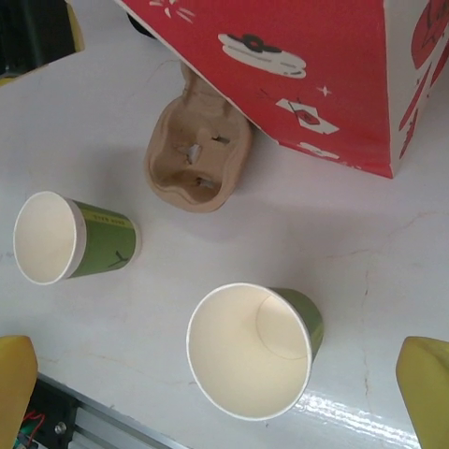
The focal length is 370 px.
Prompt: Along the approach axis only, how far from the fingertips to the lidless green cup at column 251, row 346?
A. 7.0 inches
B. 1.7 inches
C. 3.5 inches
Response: A

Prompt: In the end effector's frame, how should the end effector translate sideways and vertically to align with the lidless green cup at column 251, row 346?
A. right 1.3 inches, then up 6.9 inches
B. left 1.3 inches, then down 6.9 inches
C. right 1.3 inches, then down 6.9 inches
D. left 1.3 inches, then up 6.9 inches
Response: C

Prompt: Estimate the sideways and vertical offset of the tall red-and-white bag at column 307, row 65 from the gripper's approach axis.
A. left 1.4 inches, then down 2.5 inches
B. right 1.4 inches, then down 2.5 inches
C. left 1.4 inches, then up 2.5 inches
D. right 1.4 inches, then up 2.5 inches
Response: D

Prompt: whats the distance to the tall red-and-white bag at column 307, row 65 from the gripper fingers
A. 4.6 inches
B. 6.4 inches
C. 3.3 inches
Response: A

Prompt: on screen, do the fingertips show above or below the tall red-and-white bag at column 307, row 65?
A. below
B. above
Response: A

